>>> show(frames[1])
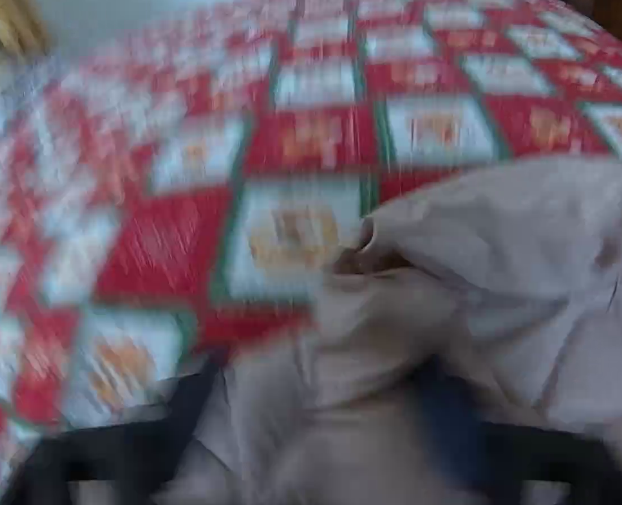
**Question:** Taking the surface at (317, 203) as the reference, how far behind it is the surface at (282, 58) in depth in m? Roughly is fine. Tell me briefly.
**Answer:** 0.17 m farther.

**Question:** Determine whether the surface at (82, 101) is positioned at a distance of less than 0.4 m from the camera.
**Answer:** No.

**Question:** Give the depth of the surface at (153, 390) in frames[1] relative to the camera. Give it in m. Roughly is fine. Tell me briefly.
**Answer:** About 0.17 m from the camera.

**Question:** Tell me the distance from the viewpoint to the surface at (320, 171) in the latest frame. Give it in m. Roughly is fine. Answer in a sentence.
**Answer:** I'd say 0.23 m.

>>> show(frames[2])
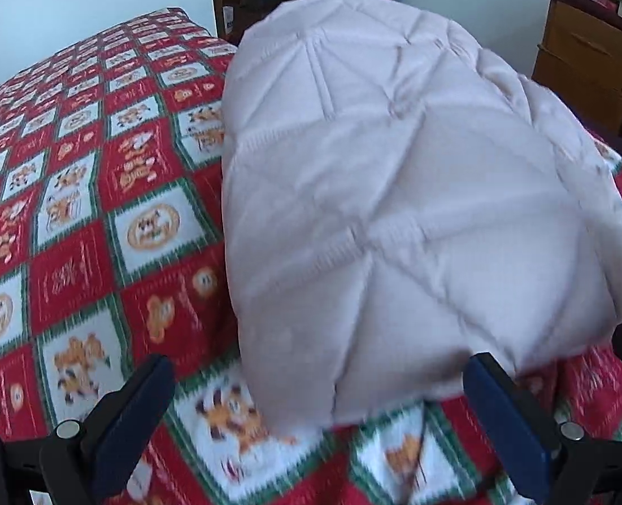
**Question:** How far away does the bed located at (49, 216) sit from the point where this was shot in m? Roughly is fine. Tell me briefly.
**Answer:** 0.29 m or so.

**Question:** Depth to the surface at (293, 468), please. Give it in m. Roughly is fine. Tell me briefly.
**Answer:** 0.17 m or so.

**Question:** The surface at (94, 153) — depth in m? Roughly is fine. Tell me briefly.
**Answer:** Looks like 0.36 m.

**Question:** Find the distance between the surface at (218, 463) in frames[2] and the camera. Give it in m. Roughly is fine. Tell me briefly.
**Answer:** Depth: 0.17 m.

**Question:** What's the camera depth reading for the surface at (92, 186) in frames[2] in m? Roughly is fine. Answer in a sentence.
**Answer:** I'd estimate 0.32 m.

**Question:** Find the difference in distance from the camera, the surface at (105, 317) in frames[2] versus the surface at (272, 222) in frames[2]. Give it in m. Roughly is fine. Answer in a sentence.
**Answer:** That's about 0.07 m.

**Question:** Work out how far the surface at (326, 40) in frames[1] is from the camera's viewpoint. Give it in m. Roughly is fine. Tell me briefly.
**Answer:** Somewhere near 0.40 m.

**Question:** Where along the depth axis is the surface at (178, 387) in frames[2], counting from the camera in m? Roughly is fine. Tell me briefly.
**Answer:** About 0.19 m from the camera.

